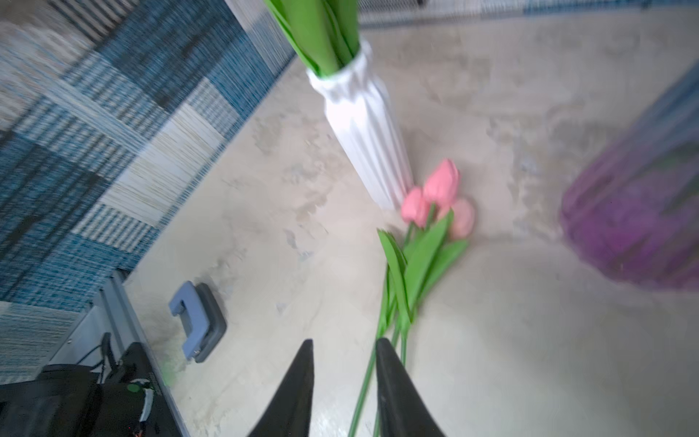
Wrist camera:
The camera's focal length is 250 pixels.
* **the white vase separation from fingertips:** 17.1 centimetres
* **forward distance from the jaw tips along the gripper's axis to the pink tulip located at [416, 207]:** 19.6 centimetres
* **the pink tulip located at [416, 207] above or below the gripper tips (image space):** above
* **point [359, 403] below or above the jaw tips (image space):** below
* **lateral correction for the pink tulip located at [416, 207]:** right
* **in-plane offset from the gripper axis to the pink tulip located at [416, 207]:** right: 7.9 centimetres / down: 3.0 centimetres
